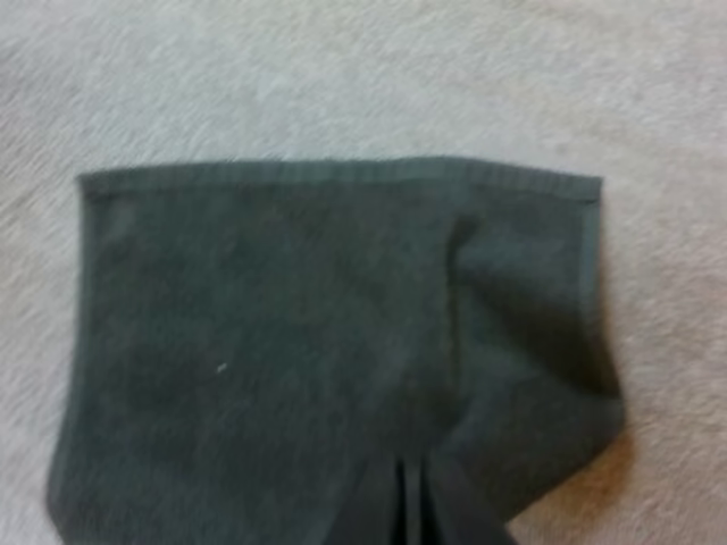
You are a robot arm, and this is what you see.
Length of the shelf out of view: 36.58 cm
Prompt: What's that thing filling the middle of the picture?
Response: It's a dark grey-green cloth with hemmed edges, like a small towel.

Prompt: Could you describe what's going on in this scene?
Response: A dark grey-green cloth lies on a pale, textured surface that looks like carpet or fabric. Its right side is creased and rumpled, and the dark tips of what looks like a gripper poke in at the bottom edge. The picture is rather blurry.

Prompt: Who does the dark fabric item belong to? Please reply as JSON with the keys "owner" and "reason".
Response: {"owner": null, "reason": "The photo doesn't show who it belongs to, so I can't tell."}

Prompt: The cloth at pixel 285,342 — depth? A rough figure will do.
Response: Roughly 31 centimeters.

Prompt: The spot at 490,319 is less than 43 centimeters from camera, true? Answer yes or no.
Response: Yes.

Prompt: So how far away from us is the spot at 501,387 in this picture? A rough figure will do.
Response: Roughly 29 centimeters.

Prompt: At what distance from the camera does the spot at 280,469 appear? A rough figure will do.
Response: Roughly 30 centimeters.

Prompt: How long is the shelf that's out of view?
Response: 36.58 cm

